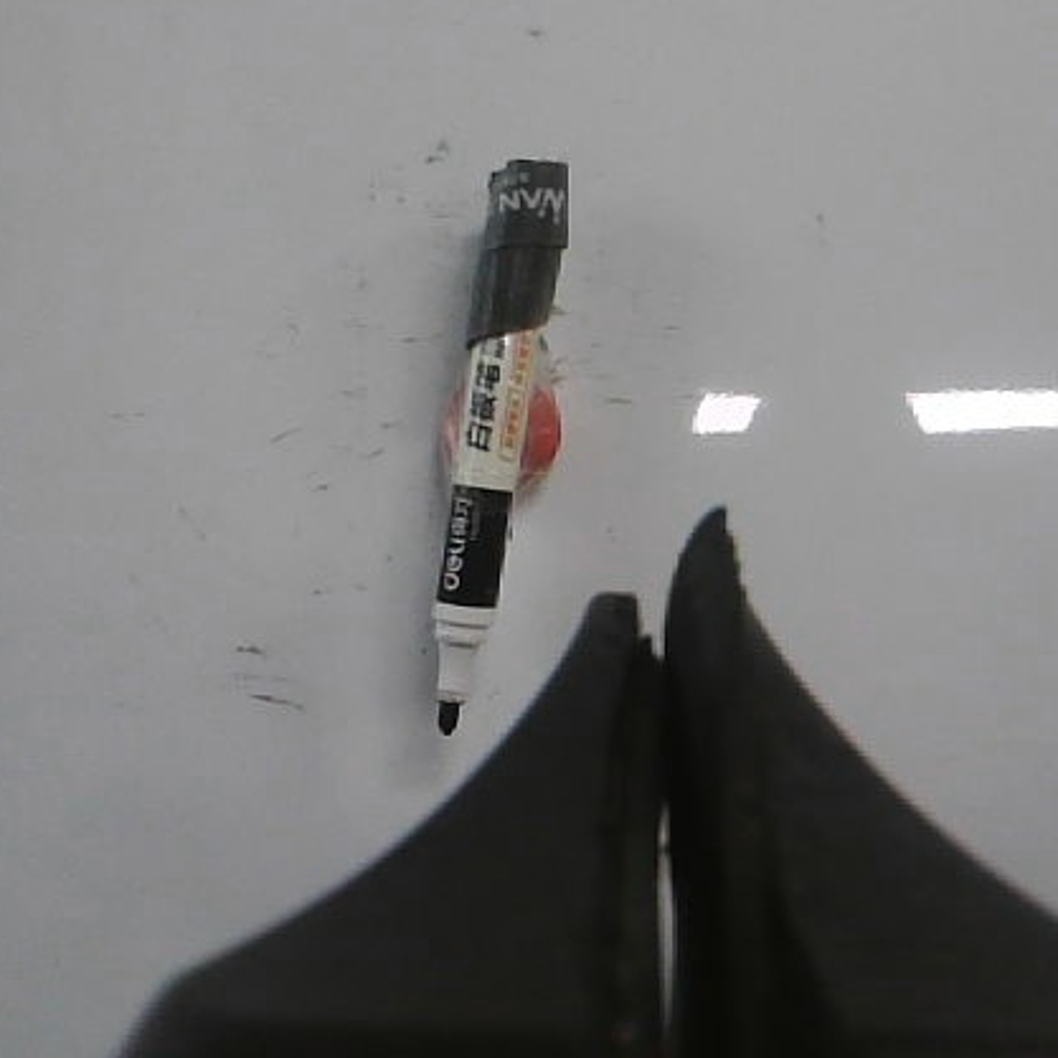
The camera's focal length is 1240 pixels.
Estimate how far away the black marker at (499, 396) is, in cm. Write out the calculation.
Real span ≈ 14.2 cm
Opposite edges: (448, 732), (536, 161)
Span in the image = √((536 − 448)² + (732 − 161)²) = 578 px
Distance from the camera = focal length × real span / span in the image = 1240 × 14.2 / 578 = 30.5 cm
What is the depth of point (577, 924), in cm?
6.4
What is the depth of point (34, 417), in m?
0.32
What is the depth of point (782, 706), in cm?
9.6
